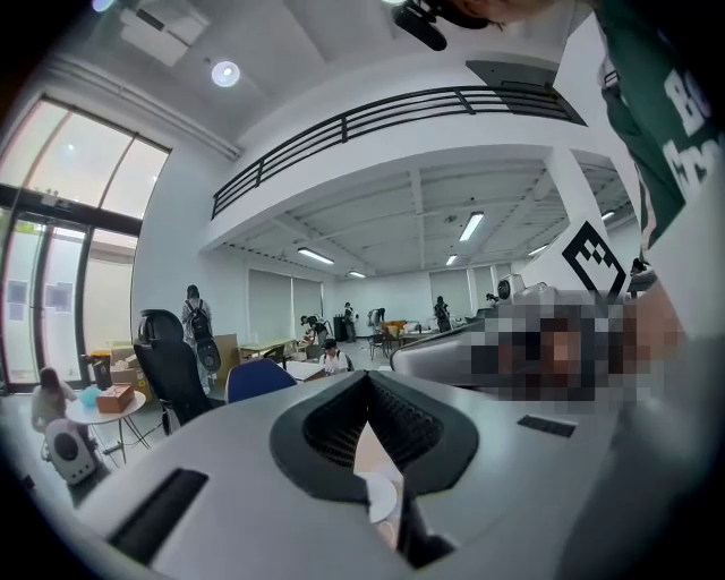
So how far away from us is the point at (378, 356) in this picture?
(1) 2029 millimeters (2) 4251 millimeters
(2) 4251 millimeters

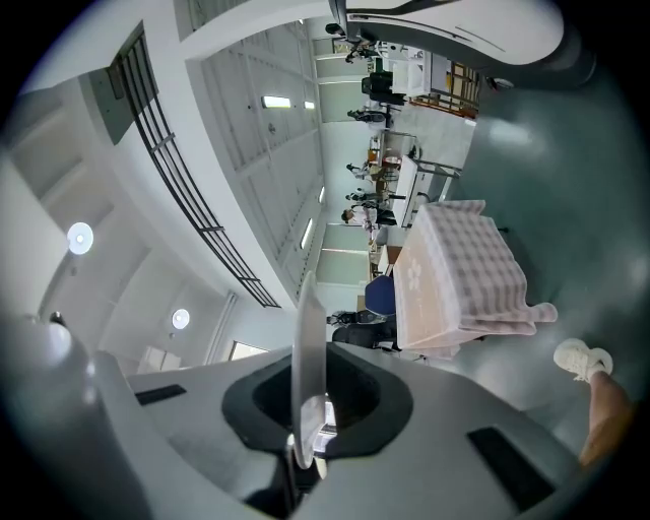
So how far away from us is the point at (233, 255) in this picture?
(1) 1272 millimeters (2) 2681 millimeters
(2) 2681 millimeters

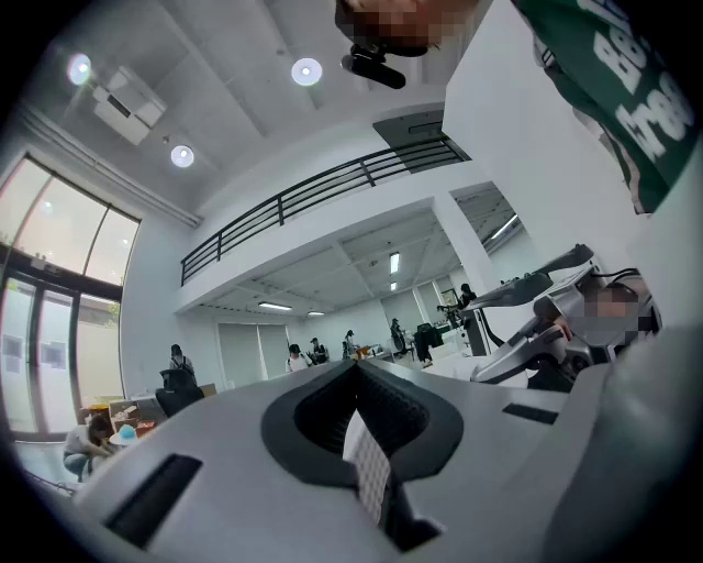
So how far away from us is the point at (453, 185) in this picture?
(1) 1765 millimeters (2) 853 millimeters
(1) 1765 millimeters

